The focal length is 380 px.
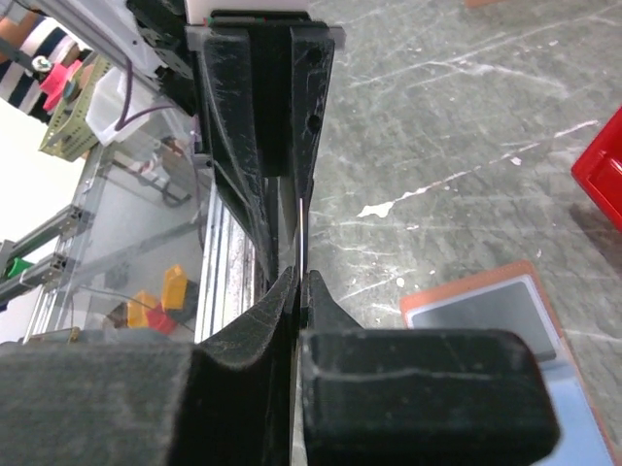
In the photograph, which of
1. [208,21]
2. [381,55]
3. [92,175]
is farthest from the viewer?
[92,175]

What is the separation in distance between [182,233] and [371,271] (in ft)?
1.115

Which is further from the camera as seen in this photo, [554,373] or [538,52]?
[538,52]

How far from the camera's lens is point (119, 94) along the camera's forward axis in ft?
2.766

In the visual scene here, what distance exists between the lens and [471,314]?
11.41 inches

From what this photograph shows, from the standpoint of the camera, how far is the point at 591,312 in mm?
249

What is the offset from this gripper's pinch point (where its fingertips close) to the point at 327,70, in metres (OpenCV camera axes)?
(0.007, -0.095, 0.037)

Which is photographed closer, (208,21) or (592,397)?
(208,21)

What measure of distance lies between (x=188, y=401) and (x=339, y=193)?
395 millimetres

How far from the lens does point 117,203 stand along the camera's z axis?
76.0cm

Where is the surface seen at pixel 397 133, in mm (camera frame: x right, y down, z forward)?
(85, -105, 412)

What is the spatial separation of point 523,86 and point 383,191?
0.160 metres

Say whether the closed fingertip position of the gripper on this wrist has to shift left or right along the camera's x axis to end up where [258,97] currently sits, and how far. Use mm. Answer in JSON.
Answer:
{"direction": "left", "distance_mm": 26}

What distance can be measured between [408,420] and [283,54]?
182 millimetres

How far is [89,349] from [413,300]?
30.7cm

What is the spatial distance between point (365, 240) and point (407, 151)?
10.3cm

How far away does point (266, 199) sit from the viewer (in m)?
0.209

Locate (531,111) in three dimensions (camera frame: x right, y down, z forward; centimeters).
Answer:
(18.8, -10.6, 33.5)

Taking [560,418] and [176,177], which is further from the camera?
[176,177]

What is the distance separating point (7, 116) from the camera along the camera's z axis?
61.33 inches

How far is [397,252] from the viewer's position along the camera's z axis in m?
0.349

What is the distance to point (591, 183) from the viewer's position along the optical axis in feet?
0.824

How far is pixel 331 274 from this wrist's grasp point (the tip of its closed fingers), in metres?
0.232

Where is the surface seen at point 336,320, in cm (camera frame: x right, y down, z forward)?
(0.4, 2.2, 9.1)

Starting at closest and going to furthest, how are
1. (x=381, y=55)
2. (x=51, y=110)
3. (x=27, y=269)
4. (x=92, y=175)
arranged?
(x=381, y=55) → (x=27, y=269) → (x=92, y=175) → (x=51, y=110)

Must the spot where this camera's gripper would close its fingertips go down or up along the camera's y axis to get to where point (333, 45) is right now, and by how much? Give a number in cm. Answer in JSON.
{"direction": "up", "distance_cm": 10.5}

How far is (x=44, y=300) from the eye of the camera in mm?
750
